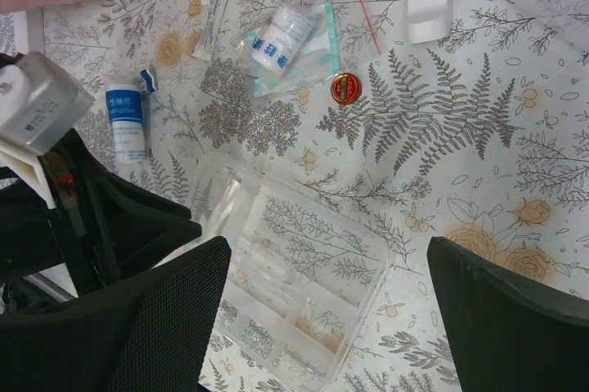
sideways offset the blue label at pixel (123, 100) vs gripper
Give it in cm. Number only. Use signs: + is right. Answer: -21.9
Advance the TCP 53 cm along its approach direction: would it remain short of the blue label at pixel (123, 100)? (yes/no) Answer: no
